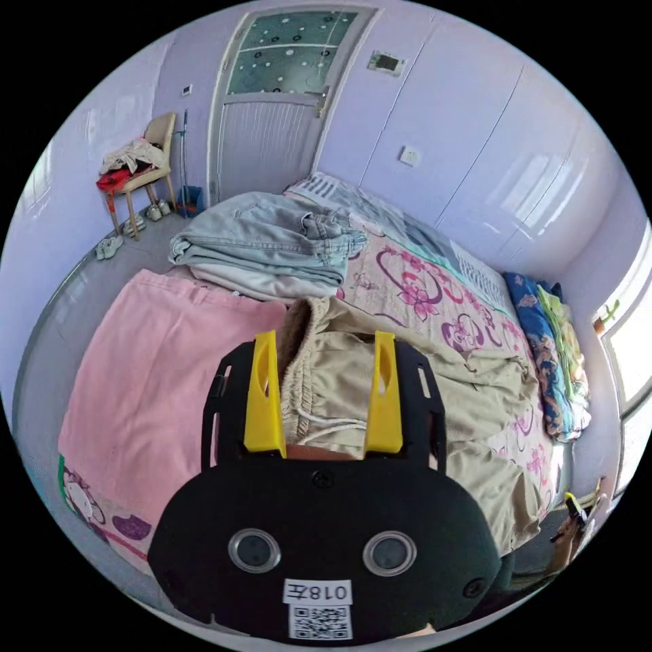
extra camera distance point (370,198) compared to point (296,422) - 24.7 inches.
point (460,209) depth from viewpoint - 33.7 inches.
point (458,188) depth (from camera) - 30.3 inches.
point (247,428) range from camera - 2.5 inches.
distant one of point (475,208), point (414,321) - Point (475,208).
